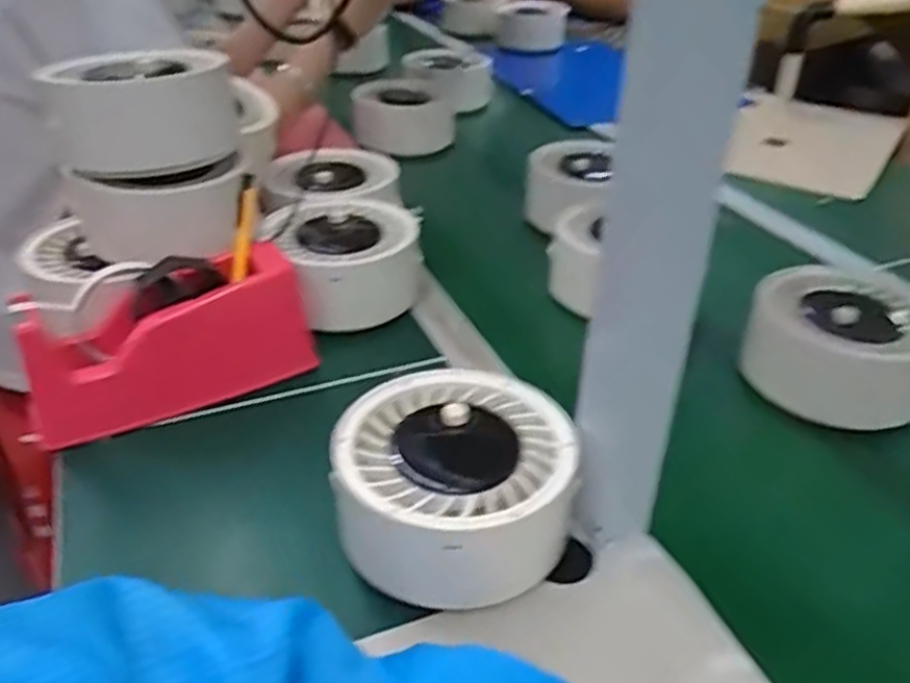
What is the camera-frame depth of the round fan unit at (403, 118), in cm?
106.1
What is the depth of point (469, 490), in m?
0.431
